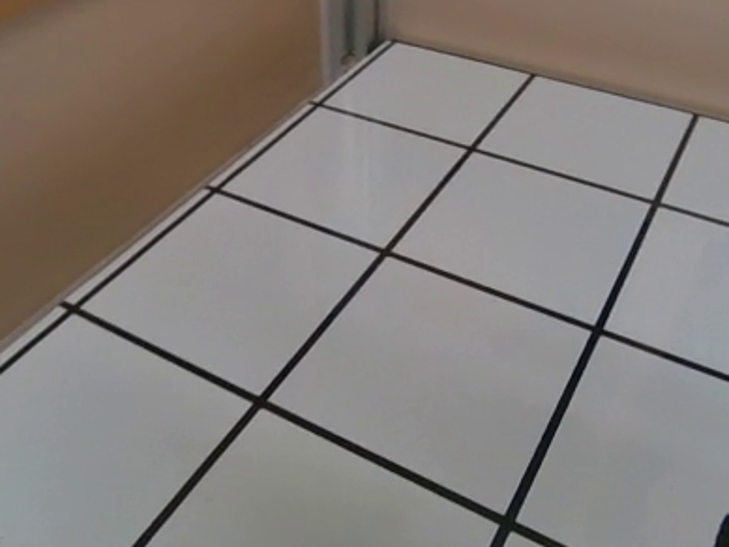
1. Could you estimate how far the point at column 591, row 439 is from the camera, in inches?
10.6 inches.
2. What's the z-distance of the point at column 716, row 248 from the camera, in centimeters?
35.0 centimeters.
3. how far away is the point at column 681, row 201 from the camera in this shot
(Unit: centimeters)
37.7 centimeters.
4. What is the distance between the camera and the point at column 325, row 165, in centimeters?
40.2 centimeters.
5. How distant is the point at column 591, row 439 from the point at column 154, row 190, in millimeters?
257 millimeters.
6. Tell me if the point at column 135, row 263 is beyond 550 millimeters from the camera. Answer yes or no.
No.
